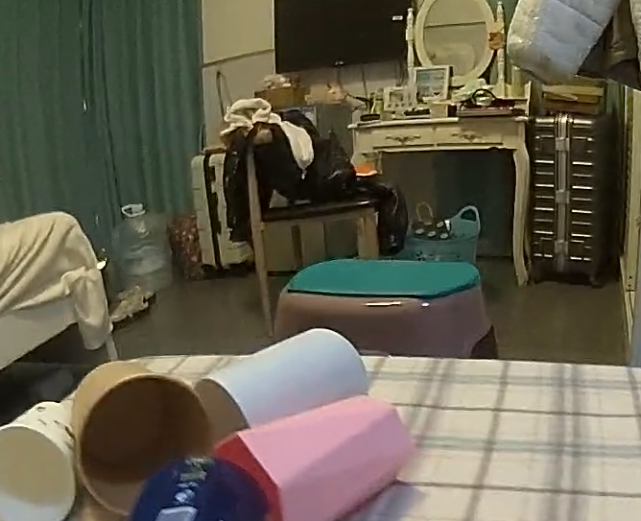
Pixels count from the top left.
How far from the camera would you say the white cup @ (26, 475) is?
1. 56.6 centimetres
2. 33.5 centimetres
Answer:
2
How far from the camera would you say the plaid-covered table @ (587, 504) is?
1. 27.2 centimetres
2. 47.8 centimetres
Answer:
1
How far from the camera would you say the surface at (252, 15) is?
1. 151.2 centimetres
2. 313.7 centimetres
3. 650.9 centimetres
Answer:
2
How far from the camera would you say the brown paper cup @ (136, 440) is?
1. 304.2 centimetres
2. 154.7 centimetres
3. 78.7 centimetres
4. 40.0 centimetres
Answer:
4
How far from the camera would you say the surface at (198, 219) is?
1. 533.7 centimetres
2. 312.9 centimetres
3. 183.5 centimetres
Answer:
2
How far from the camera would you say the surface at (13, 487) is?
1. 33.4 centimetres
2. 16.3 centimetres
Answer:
1
